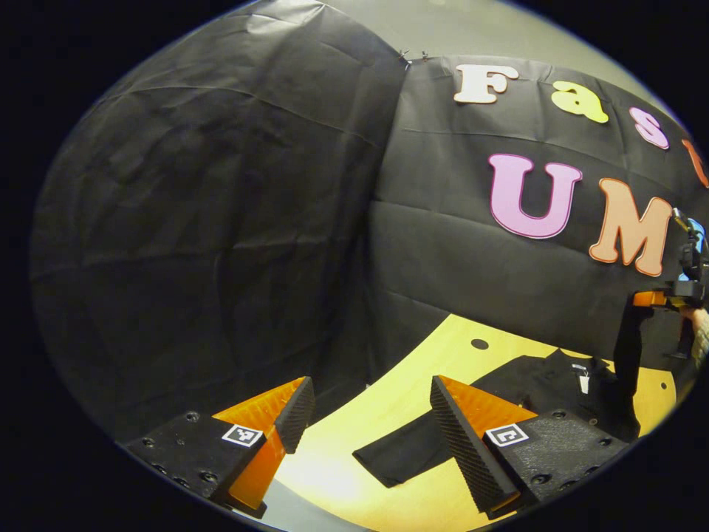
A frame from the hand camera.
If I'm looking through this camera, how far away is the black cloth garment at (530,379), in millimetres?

Depth: 348 millimetres.

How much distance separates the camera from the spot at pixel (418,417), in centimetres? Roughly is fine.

It's 29 centimetres away.

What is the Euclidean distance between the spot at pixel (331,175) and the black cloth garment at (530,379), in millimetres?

~819 millimetres

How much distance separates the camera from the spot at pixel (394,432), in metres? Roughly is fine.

I'd say 0.26 metres.

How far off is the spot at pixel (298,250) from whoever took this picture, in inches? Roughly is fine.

It's about 26 inches away.

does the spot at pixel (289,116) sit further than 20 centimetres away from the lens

yes

